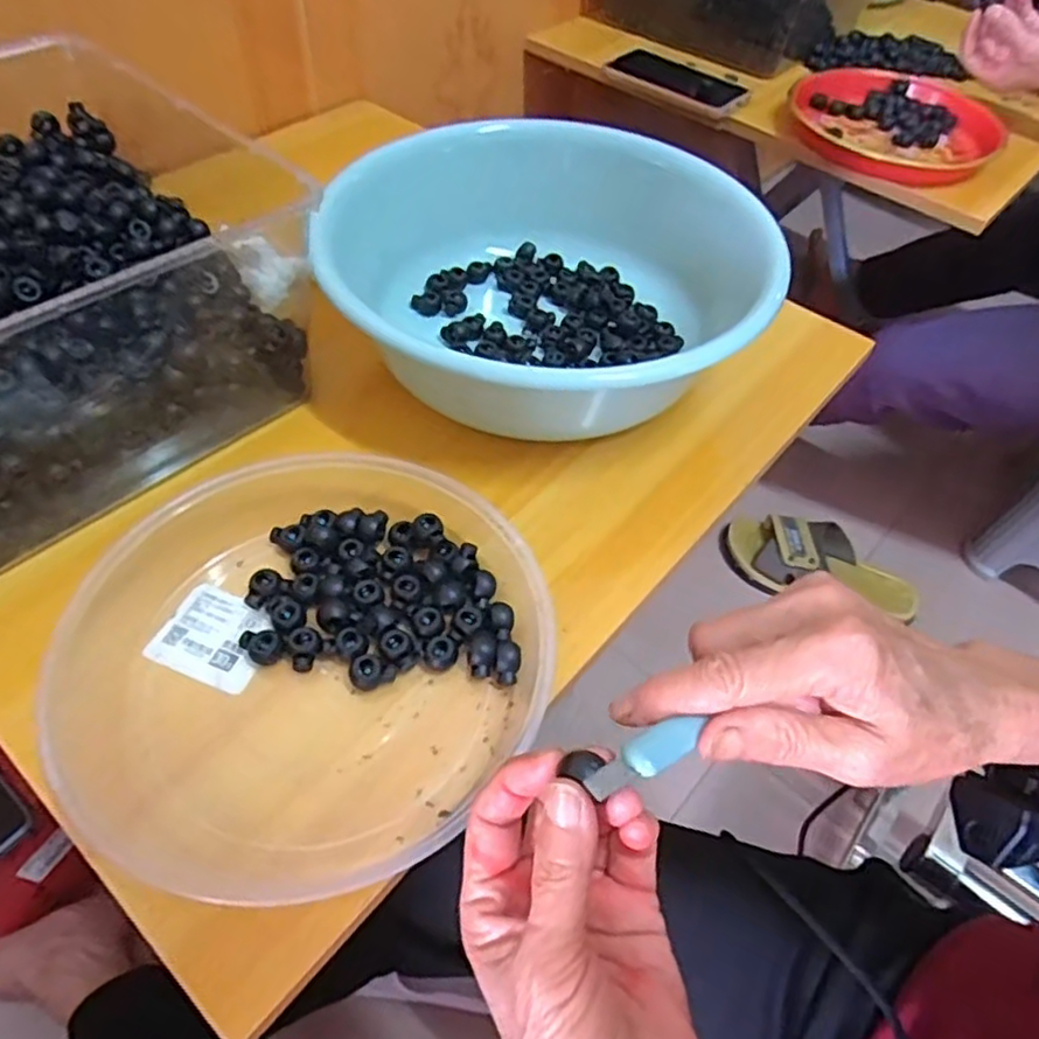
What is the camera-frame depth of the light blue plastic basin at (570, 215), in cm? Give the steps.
Opposite edges: (313, 273), (791, 273)
Physical size across the line of sight ≈ 33.9 cm
Size in pixels = 791 - 313 = 478 px
Focal length ≈ 740 px
Distance = focal length × physical size / size in pixels = 740 × 33.9 / 478 = 52.5 cm
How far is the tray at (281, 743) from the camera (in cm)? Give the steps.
Opposite edges: (37, 689), (553, 686)
Physical size across the line of sight ≈ 26.3 cm
Size in pixels = √((553 - 37)² + (689 - 686)²) = 516 px
Distance = focal length × physical size / size in pixels = 740 × 26.3 / 516 = 37.7 cm
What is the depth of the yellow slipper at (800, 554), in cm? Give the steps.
Opposite edges: (719, 549), (914, 590)
Physical size across the line of sight ≈ 28.1 cm
Size in pixels = √((914 - 719)² + (590 - 549)²) = 199 px
Distance = focal length × physical size / size in pixels = 740 × 28.1 / 199 = 104.5 cm
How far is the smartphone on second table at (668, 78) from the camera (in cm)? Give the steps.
Opposite edges: (612, 59), (741, 105)
Physical size across the line of sight ≈ 16.1 cm
Size in pixels = √((741 - 612)² + (105 - 59)²) = 137 px
Distance = focal length × physical size / size in pixels = 740 × 16.1 / 137 = 87.0 cm
